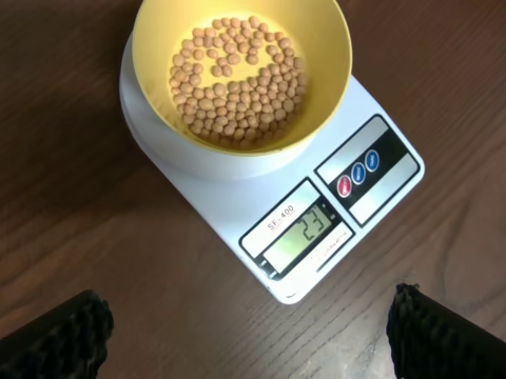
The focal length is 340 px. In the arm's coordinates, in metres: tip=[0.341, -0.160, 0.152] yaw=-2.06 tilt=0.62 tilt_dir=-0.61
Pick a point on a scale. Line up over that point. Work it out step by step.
Scale: pixel (289, 216)
Where the gripper would land: (229, 269)
Error right in the picture ≈ 0.041 m
Error up in the picture ≈ 0.039 m
Picture right, in the arm's axes = (cos(yaw), sin(yaw)) = (cos(-2.06), sin(-2.06)) = (-0.470, -0.883)
Picture up, in the arm's axes = (-sin(yaw), cos(yaw)) = (0.883, -0.470)
Move = error right * picture right + error up * picture up = 0.041 * (-0.470, -0.883) + 0.039 * (0.883, -0.470) = (0.015, -0.055) m
Goal = tip + move = (0.341, -0.160) + (0.015, -0.055) = (0.356, -0.215) m
Length of the move = sqrt(0.015^2 + (-0.055)^2) = 0.057 m
Lined up to begin with (within 0.02 m)? 0.057 >= 0.02, so no
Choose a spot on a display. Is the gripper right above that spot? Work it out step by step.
Display: pixel (310, 225)
Where the gripper would land: (229, 269)
Error right in the picture ≈ 0.056 m
Error up in the picture ≈ 0.033 m
Picture right, in the arm's axes = (cos(yaw), sin(yaw)) = (cos(-2.06), sin(-2.06)) = (-0.470, -0.883)
Picture up, in the arm's axes = (-sin(yaw), cos(yaw)) = (0.883, -0.470)
Move = error right * picture right + error up * picture up = 0.056 * (-0.470, -0.883) + 0.033 * (0.883, -0.470) = (0.003, -0.065) m
Goal = tip + move = (0.341, -0.160) + (0.003, -0.065) = (0.344, -0.225) m
Length of the move = sqrt(0.003^2 + (-0.065)^2) = 0.065 m
Lined up (within 0.02 m)? 0.065 >= 0.02, so no
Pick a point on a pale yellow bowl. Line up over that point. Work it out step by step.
Pale yellow bowl: pixel (308, 19)
Where the gripper would land: (229, 269)
Error right in the picture ≈ 0.043 m
Error up in the picture ≈ 0.158 m
Picture right, in the arm's axes = (cos(yaw), sin(yaw)) = (cos(-2.06), sin(-2.06)) = (-0.470, -0.883)
Picture up, in the arm's axes = (-sin(yaw), cos(yaw)) = (0.883, -0.470)
Move = error right * picture right + error up * picture up = 0.043 * (-0.470, -0.883) + 0.158 * (0.883, -0.470) = (0.119, -0.112) m
Goal = tip + move = (0.341, -0.160) + (0.119, -0.112) = (0.460, -0.272) m
Length of the move = sqrt(0.119^2 + (-0.112)^2) = 0.163 m
Lined up to begin with (within 0.02 m)? 0.163 >= 0.02, so no
